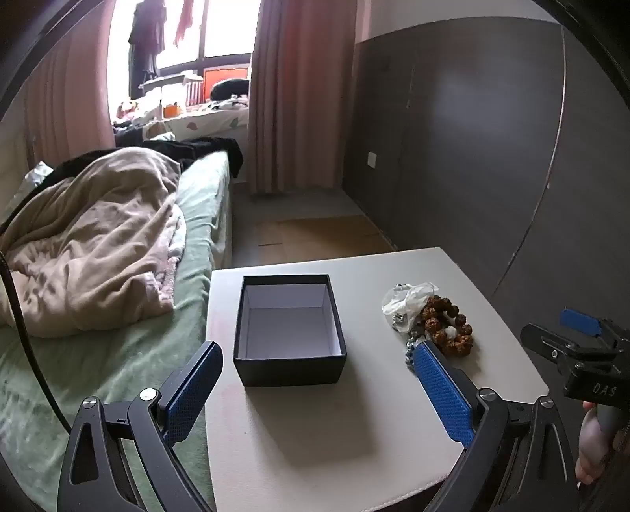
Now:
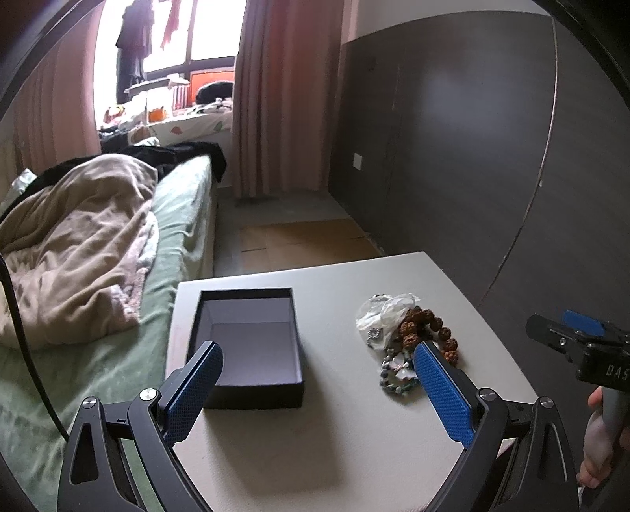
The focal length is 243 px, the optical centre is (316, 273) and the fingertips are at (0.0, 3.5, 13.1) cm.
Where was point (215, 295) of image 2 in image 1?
[256, 281]
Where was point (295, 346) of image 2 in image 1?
[332, 327]
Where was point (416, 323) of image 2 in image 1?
[436, 308]
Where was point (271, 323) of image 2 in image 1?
[307, 308]
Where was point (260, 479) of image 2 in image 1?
[301, 450]
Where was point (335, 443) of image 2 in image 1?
[368, 415]
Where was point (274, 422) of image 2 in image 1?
[312, 397]
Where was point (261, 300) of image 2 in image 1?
[299, 285]
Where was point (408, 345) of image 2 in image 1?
[430, 327]
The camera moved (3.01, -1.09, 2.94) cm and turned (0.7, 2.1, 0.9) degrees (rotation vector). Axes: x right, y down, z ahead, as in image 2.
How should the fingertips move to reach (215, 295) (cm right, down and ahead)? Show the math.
Match in image 1: (256, 281)
Lens distortion: too large to triangulate
Depth by eye ≈ 25.2 cm
Right of the camera ≈ -11.2 cm
Down from the camera ≈ 2.4 cm
Offset = (right, down, depth) - fingertips = (-11.2, 2.4, 25.2) - (0.0, 3.5, 13.1) = (-11.2, -1.1, 12.1) cm
Between the fingers? no
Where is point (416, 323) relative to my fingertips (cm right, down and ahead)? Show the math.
Match in image 1: (436, 308)
Lens distortion: small
Corrected for the turn = (436, 308) rotated by (-0.7, -2.1, -0.9) degrees = (426, 309)
Disparity in y = 309 - 323 = -14 px
Pixels from centre = 309 - 273 = 36 px
Depth = (focal length · move down - pixels from centre · move ahead) / disparity = (243 · (-1.09) - 36 · 2.94) / (-14) = (-264.87 - 105.84) / (-14) = -370.71 / (-14) = 26.5 cm
Right of the camera ≈ 11.7 cm
Down from the camera ≈ 5.8 cm
Offset = (right, down, depth) - fingertips = (11.7, 5.8, 26.5) - (0.0, 3.5, 13.1) = (11.7, 2.3, 13.4) cm
Between the fingers? no
